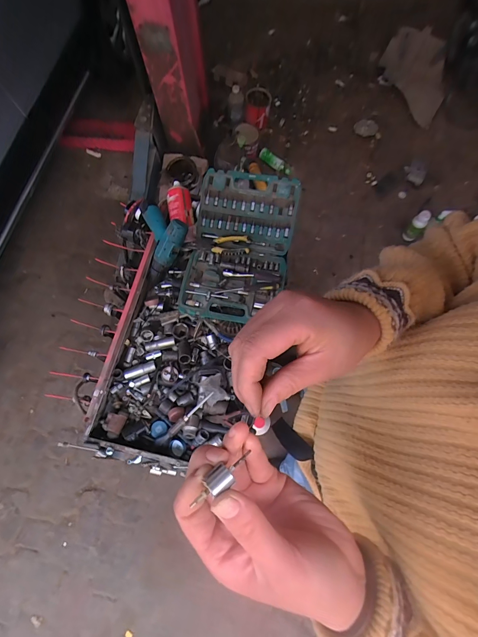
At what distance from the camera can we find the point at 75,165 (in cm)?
153.3

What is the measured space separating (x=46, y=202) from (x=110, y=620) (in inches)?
72.51

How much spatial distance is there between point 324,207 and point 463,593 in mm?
1764

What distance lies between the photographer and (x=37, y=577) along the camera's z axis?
3.860 feet

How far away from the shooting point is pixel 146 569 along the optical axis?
3.970 feet

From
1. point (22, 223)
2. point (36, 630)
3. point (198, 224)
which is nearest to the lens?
point (198, 224)

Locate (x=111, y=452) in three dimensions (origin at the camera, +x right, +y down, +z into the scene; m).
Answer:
(-0.270, 0.285, 0.651)

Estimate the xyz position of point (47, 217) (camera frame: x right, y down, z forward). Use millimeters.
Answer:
(-977, -515, 1562)

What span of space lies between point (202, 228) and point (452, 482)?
0.700 metres

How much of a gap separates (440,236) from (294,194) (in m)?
0.480

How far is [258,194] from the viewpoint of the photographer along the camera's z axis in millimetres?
747

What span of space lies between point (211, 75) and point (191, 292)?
1359 millimetres

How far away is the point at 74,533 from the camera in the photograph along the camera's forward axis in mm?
1220

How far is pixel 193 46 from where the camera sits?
1.186 metres

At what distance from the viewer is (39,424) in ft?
4.309

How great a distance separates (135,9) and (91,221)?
869 mm

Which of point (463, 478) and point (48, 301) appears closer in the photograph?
point (463, 478)

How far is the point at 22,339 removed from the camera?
1.402 meters

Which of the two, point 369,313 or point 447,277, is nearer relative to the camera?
point 369,313

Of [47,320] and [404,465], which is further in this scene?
[47,320]

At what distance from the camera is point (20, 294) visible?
1.475 m

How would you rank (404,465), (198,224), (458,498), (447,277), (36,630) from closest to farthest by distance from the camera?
(458,498) < (404,465) < (447,277) < (198,224) < (36,630)

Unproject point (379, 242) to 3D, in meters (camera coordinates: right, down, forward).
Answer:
(0.793, -0.425, 1.723)
